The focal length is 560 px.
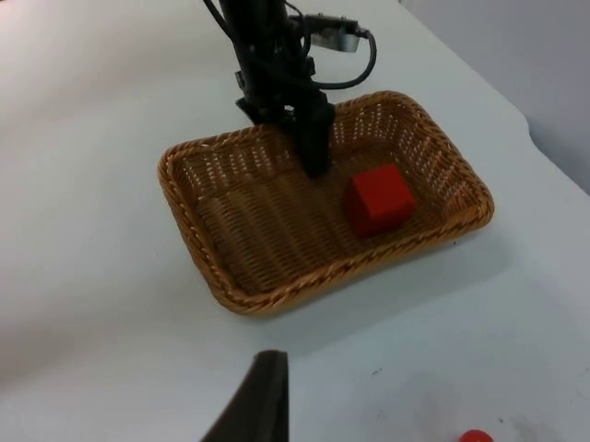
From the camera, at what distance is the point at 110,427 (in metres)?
0.455

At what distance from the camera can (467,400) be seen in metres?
0.505

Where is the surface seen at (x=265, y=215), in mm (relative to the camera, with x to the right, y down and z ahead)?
(-29, -22, 578)

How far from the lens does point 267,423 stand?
0.080 meters

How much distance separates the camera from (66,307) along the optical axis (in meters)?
0.508

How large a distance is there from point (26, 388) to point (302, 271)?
259mm

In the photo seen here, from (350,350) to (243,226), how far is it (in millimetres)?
162

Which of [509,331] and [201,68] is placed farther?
[201,68]

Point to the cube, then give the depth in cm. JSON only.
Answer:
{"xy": [379, 200], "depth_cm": 53.8}

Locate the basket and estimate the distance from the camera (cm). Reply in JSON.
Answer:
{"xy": [240, 294], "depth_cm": 47.2}

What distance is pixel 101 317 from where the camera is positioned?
507 mm

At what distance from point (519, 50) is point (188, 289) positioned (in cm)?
50.1

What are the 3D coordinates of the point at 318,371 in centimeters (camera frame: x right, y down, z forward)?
(2.2, 12.1, 50.3)

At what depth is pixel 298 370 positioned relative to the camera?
0.501 m

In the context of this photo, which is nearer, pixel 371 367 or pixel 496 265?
pixel 371 367

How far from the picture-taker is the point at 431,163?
0.609m

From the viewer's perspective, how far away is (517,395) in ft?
1.684

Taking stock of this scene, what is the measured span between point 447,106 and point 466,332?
1.051 ft

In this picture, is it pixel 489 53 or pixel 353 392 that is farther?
pixel 489 53
